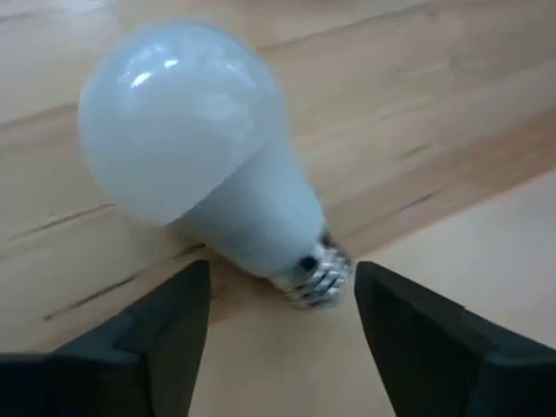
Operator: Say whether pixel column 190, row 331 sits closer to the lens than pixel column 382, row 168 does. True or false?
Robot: True.
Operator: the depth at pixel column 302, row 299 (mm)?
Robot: 122 millimetres.
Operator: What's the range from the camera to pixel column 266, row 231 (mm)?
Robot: 104 millimetres.
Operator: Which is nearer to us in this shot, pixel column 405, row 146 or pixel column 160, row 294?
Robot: Pixel column 160, row 294.
